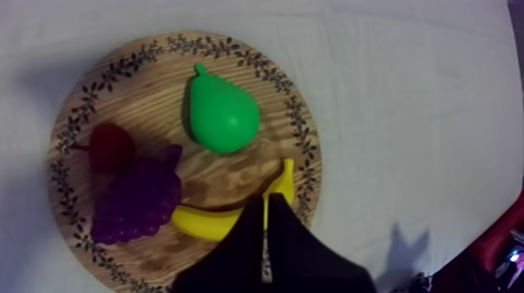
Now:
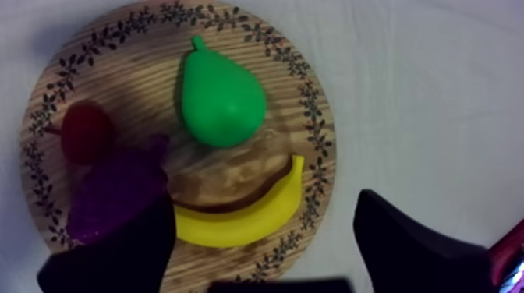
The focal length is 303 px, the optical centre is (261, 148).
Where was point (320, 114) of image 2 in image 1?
[305, 122]
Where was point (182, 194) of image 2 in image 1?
[191, 198]
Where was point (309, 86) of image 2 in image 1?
[293, 99]
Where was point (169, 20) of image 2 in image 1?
[175, 51]
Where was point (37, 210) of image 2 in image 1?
[62, 219]
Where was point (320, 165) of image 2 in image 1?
[308, 166]
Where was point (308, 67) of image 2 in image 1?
[291, 84]
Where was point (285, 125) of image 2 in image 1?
[275, 135]
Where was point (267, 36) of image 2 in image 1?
[256, 60]
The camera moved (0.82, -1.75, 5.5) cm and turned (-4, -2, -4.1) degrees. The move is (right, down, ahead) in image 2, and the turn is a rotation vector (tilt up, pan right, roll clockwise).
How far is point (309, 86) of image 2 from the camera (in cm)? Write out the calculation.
Match in image 1: (293, 99)
Lens distortion: small
With the camera's turn undone = (293, 99) rotated by (4, 2, 4.1) degrees = (309, 80)
Disparity in y = 80 - 86 = -6 px, too small to triangulate
Estimated depth ≈ 30.8 cm
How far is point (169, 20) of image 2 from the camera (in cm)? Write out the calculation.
Match in image 1: (175, 51)
Lens distortion: too large to triangulate
Estimated depth ≈ 25.0 cm
